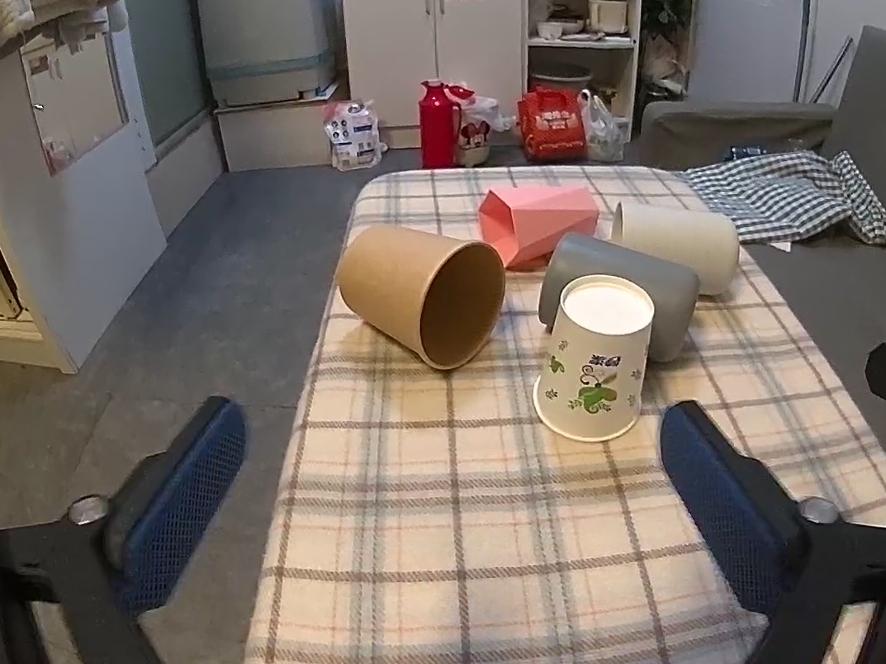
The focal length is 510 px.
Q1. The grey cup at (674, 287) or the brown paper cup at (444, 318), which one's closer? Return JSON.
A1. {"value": "grey cup"}

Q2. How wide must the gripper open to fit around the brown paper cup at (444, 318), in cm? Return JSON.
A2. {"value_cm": 7.6}

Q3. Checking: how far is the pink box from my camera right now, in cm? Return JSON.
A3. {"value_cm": 41.8}

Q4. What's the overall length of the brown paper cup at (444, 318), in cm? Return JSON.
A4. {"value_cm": 11.8}

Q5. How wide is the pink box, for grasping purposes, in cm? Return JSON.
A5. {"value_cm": 6.2}

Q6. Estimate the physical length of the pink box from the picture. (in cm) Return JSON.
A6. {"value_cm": 10.7}

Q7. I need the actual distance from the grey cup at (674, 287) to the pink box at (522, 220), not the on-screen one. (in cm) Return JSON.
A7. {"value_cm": 14.7}

